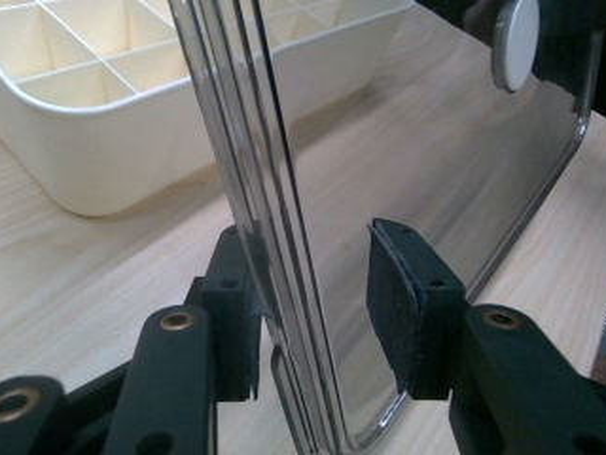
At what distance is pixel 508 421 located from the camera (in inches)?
2.14

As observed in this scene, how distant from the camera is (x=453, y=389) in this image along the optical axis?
0.08 meters

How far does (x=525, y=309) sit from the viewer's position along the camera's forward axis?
0.877 ft

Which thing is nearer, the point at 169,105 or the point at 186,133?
the point at 169,105

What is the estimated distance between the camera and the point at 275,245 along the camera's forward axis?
7.3 cm

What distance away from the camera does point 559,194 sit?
36.0cm

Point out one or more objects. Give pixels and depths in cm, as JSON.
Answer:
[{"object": "box", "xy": [93, 143], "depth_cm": 16.6}]

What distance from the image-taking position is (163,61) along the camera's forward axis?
24.6 cm

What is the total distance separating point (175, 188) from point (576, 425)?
0.22 meters

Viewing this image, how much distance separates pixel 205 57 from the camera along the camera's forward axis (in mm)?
61

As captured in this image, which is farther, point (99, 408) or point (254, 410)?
point (254, 410)

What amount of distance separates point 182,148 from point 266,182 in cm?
16.3

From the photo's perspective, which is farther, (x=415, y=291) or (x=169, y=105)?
(x=169, y=105)

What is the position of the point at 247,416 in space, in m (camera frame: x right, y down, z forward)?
(-0.025, 0.082, 0.177)

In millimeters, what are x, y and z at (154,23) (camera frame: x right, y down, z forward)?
(-98, -134, 262)

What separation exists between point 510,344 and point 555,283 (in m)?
0.27

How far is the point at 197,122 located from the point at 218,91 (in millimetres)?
155

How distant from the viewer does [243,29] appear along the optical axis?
60mm
